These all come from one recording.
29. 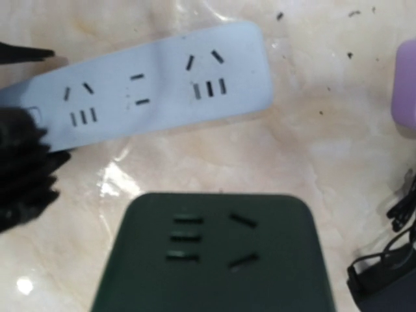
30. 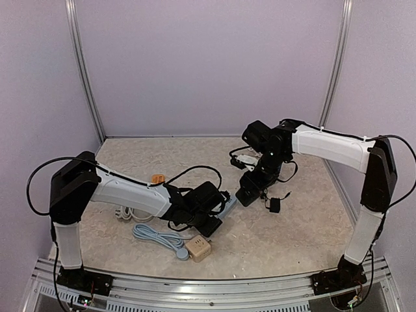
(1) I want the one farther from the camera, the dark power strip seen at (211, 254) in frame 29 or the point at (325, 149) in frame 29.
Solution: The point at (325, 149) in frame 29.
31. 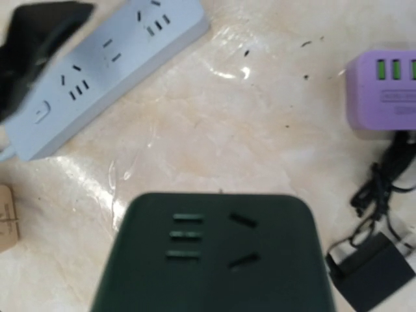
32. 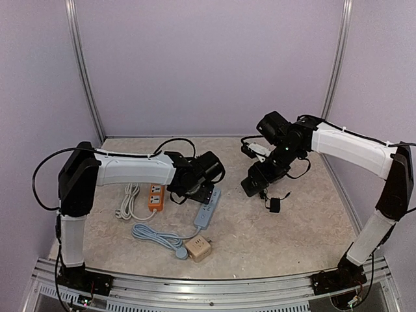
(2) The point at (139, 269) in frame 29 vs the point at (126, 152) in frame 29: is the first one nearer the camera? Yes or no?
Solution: Yes.
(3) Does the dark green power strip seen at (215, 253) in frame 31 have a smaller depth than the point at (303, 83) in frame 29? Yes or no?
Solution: Yes.
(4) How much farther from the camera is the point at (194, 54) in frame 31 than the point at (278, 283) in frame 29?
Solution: 164 millimetres.
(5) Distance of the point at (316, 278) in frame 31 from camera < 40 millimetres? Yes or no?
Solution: No.
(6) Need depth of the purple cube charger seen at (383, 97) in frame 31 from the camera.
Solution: 182 millimetres.
